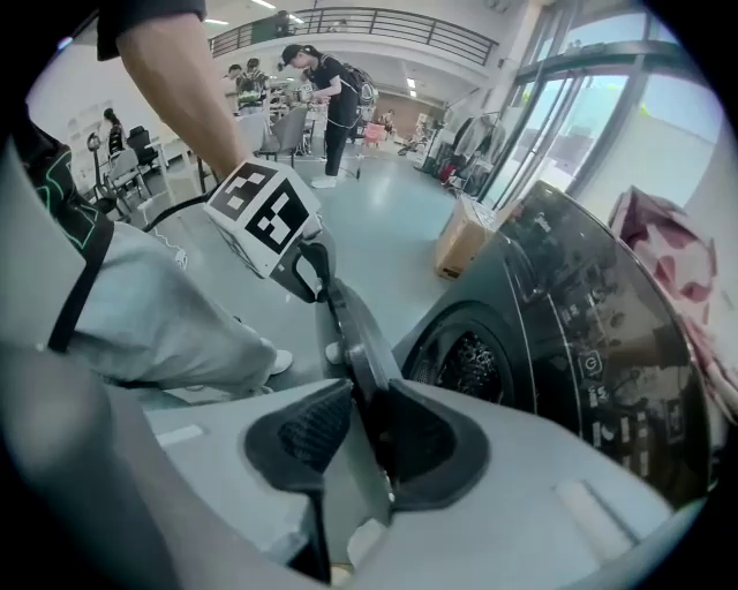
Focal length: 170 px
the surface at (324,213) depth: 1404 mm
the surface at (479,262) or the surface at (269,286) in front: The surface at (479,262)
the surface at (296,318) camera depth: 852 mm
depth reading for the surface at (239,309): 798 mm
